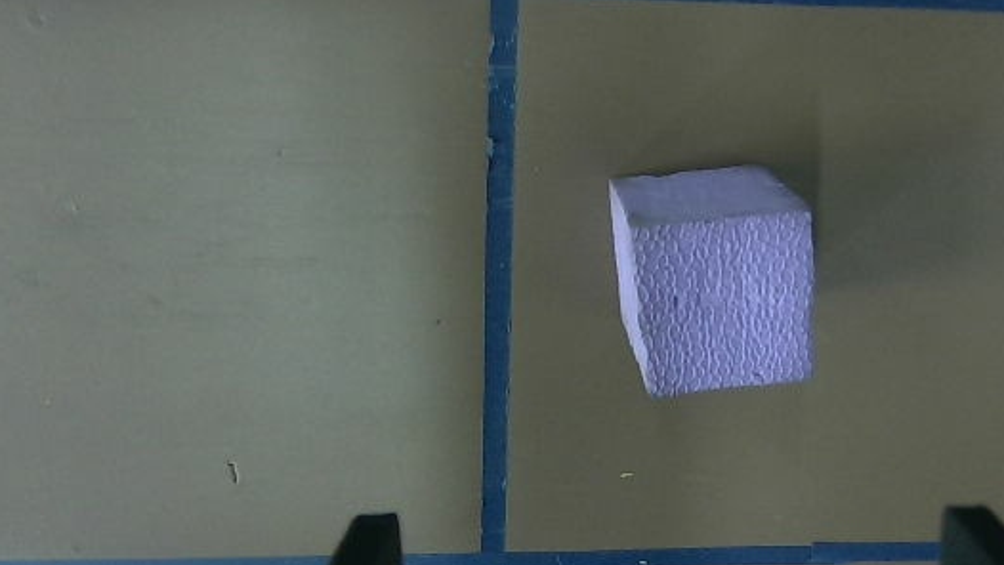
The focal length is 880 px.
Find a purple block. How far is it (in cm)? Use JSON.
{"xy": [712, 279], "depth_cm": 27.8}
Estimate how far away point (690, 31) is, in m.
0.317
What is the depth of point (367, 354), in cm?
33.9
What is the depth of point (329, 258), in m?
0.328
